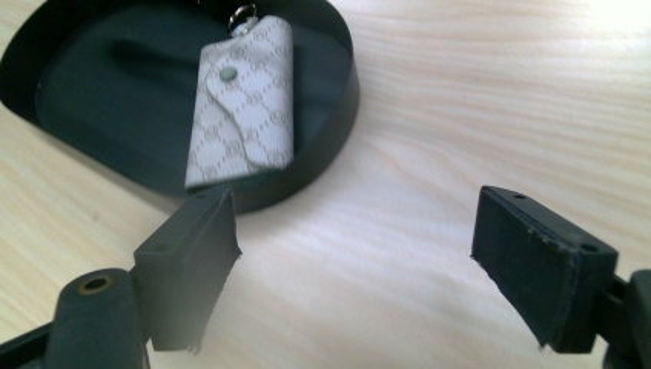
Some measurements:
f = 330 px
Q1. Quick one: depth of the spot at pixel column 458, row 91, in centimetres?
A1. Around 18.7cm.

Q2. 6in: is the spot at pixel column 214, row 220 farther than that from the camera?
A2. nope

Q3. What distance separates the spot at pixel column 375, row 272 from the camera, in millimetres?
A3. Approximately 157mm.

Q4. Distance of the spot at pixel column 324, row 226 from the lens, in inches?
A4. Estimated at 6.8in.

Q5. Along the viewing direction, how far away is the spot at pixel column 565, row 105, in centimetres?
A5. Roughly 17.0cm.

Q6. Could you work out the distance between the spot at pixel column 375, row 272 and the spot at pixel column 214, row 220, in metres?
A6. About 0.095m, straight-line.

